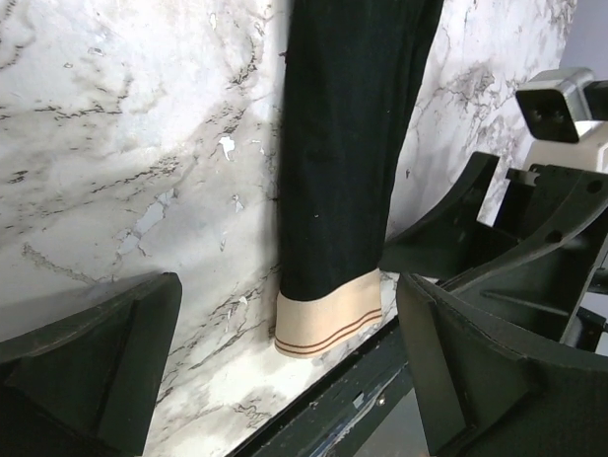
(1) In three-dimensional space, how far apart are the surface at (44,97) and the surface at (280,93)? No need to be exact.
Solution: around 91 millimeters
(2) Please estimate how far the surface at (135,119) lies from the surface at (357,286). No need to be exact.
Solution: around 147 millimeters
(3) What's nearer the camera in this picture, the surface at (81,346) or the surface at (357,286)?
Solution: the surface at (81,346)
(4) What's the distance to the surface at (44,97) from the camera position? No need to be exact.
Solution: around 104 millimeters
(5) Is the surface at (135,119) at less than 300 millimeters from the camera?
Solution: yes
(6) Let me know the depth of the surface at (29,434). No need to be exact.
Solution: around 67 millimeters
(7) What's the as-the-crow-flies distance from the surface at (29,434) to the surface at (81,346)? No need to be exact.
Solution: around 19 millimeters
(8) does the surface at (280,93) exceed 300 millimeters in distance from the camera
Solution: no
